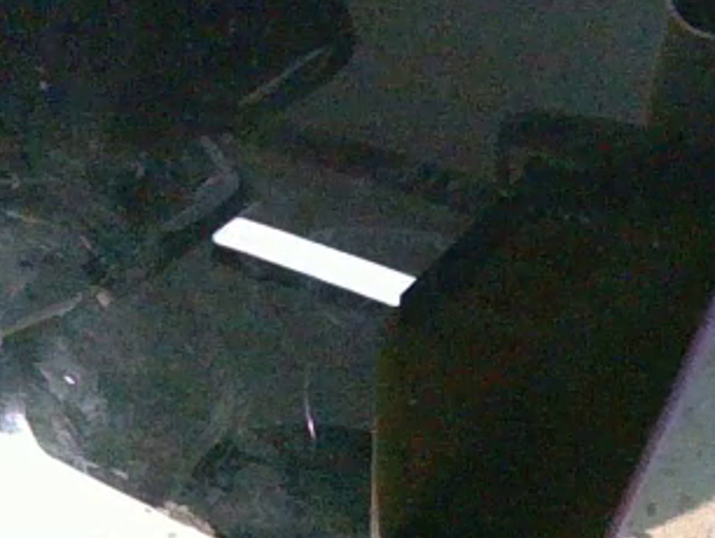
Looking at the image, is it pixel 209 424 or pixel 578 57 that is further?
pixel 209 424

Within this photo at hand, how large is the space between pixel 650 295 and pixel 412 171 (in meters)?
0.025

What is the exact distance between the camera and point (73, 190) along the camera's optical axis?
0.321ft

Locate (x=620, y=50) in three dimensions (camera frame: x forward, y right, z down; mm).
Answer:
(75, 22, -18)

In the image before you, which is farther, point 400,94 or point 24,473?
point 24,473

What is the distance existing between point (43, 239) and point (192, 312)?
0.062 ft

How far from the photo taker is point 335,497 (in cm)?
10.1

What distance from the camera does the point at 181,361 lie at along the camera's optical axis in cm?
10.2

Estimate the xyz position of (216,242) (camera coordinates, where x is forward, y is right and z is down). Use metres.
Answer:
(0.095, -0.014, -0.003)

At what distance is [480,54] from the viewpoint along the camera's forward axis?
7.9cm

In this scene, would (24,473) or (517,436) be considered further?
(24,473)

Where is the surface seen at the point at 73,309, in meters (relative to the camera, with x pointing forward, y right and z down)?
(0.105, -0.032, 0.005)

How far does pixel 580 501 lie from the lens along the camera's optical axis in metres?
0.092

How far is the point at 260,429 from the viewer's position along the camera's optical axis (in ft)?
0.334

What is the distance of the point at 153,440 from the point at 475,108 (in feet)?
0.182

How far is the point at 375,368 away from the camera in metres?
0.094

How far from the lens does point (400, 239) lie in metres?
0.088

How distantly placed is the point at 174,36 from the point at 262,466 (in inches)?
1.87

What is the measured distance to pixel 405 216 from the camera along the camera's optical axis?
8.7 centimetres
